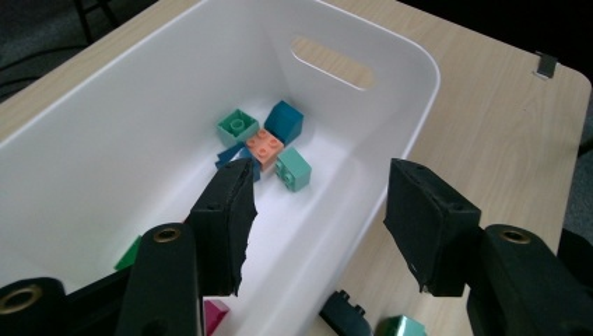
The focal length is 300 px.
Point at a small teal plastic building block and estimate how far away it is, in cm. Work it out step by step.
Position in the image: (293, 168)
Endpoints: (279, 153), (305, 185)
Apparent size = √((305 − 279)² + (185 − 153)²) = 41 px
Real size ≈ 4.0 cm
Depth = focal length × real size ÷ apparent size = 300 × 4.0 ÷ 41 = 29.3 cm
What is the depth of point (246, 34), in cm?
27.4
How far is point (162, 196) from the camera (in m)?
0.293
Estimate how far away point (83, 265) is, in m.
0.223
